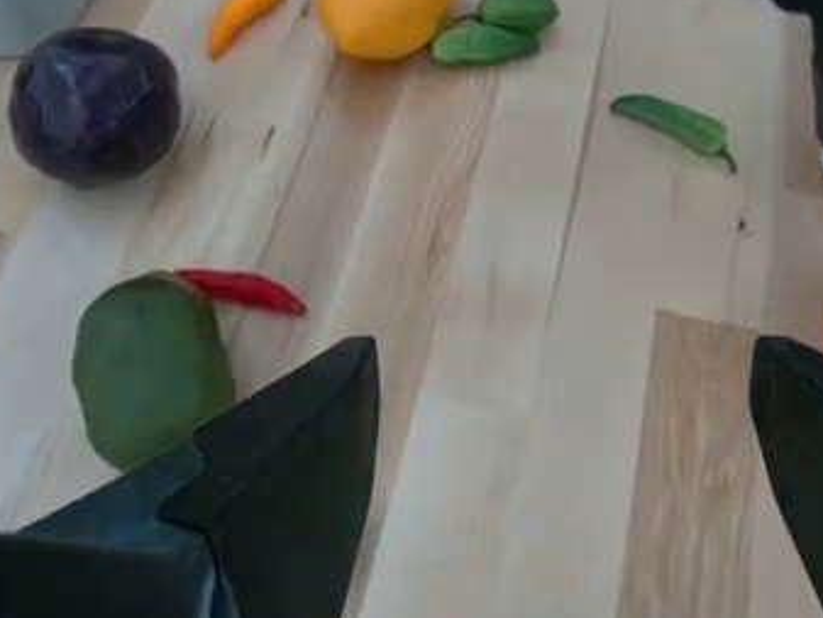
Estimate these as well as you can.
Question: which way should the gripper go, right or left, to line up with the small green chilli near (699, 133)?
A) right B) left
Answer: A)

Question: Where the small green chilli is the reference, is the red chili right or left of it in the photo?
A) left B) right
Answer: A)

